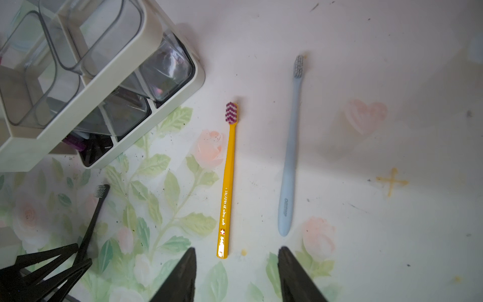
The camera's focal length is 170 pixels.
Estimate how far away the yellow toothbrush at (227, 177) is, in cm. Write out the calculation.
Physical size ≈ 17.6 cm
Edge pixels: (223, 258), (232, 102)
Size in the image = √((232 − 223)² + (258 − 102)²) = 156 px
Distance from the camera = focal length × physical size ÷ size in the image = 170 × 17.6 ÷ 156 = 19.2 cm
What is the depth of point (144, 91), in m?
0.196
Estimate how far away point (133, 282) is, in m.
0.257
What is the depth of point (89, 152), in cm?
25.9
